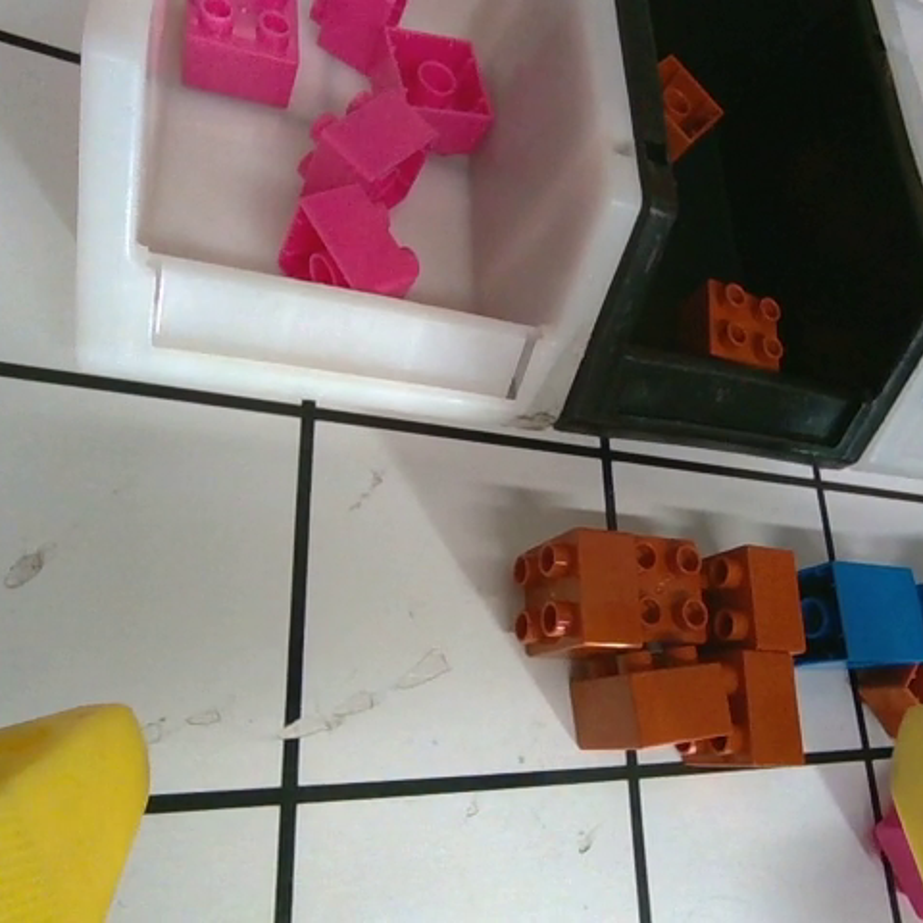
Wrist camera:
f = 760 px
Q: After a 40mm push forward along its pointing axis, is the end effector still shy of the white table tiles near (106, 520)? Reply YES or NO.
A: YES
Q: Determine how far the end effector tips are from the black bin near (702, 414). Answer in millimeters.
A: 160mm
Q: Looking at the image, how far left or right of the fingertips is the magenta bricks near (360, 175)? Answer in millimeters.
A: 42mm left
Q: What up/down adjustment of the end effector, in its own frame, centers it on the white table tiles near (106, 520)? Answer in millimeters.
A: 21mm down
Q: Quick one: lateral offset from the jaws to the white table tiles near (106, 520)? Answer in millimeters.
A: 99mm left
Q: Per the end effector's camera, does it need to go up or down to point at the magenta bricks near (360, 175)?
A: up
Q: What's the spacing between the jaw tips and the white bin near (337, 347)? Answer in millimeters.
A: 118mm
